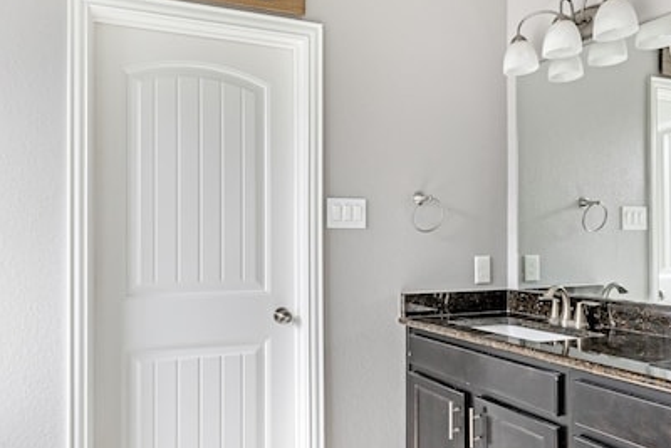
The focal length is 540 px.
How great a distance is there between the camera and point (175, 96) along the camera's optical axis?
1949 mm

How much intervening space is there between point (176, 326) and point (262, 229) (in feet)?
1.61

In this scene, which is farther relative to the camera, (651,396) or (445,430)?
(445,430)

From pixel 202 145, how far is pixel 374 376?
3.84 feet

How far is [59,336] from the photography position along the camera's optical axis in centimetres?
170

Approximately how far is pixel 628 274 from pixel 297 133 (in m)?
1.35

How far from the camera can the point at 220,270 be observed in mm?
2012

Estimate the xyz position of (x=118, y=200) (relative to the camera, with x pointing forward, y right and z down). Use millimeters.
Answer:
(1848, -775, -84)

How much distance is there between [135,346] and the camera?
1.87 meters

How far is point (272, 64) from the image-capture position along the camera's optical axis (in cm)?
212

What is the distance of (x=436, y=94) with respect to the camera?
2.40 meters

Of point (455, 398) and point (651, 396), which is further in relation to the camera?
point (455, 398)

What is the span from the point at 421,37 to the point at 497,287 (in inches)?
45.6

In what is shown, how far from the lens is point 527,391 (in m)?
1.73

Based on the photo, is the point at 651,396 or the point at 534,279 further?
the point at 534,279

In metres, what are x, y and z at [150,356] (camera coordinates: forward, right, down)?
(1.90, -0.68, 0.48)

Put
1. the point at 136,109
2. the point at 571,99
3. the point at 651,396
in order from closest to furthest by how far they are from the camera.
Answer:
the point at 651,396 < the point at 136,109 < the point at 571,99

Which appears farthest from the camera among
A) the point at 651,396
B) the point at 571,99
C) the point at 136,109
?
the point at 571,99

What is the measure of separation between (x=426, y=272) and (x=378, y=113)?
707 mm

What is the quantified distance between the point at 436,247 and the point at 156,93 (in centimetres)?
132

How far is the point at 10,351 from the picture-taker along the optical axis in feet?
5.36

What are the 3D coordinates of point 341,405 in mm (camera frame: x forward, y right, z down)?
(2177, 18, 731)

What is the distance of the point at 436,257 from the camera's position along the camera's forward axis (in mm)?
2385
